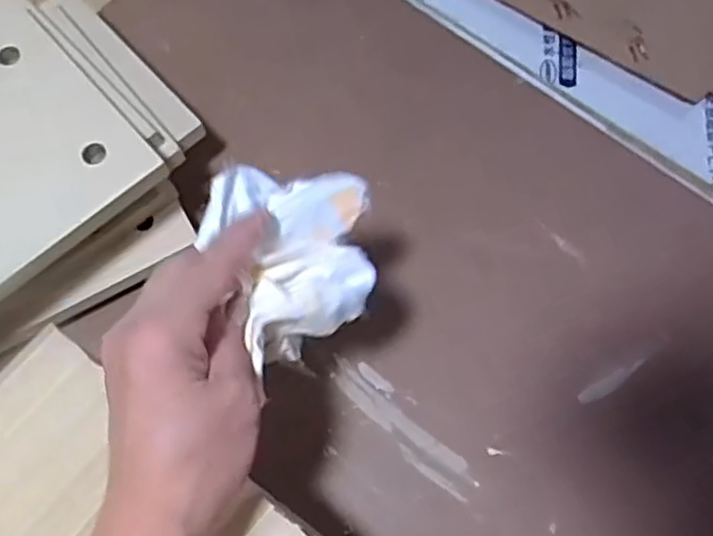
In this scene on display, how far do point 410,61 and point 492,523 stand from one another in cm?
35.8

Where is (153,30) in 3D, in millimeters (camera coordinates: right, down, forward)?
(-172, -197, 589)

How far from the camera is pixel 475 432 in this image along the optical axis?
45.6 centimetres

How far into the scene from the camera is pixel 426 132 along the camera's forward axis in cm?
52.7

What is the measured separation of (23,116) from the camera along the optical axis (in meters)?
0.434

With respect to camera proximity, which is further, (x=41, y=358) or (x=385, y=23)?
(x=385, y=23)

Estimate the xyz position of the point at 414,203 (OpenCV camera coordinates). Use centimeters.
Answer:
(4.4, -4.6, 51.4)

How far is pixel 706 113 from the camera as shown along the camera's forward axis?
0.577 metres

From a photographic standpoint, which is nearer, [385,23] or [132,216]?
[132,216]

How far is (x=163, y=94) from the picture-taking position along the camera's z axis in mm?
483

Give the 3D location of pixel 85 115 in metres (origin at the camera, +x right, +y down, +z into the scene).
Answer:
(-0.170, -0.093, 0.431)

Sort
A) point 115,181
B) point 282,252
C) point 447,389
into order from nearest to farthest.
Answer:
point 282,252, point 115,181, point 447,389

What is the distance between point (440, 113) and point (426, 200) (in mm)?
71

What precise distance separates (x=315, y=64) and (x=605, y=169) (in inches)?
9.53

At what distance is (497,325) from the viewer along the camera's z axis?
0.488 m

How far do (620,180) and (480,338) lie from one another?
0.167 meters

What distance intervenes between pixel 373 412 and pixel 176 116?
24.7 cm

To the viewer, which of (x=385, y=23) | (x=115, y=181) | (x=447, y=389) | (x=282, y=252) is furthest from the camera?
(x=385, y=23)

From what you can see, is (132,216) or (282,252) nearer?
(282,252)

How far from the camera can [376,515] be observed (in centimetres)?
43.5

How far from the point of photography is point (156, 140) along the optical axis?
45.2 cm

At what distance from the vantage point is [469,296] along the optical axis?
0.494 meters
